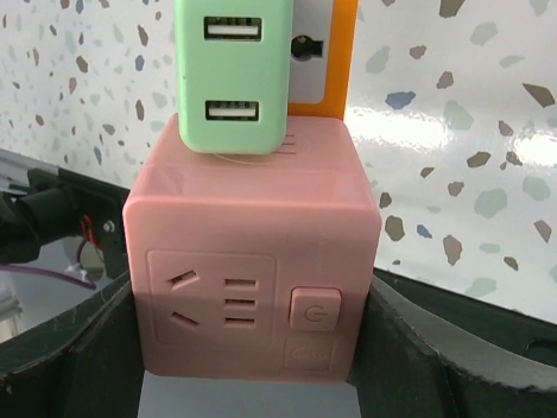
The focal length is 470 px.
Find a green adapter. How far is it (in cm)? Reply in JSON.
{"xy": [233, 12], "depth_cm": 9.4}
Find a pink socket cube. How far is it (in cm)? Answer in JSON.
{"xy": [253, 248], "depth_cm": 10.6}
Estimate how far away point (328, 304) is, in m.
0.11
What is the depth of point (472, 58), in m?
0.26
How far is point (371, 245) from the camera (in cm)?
10.5
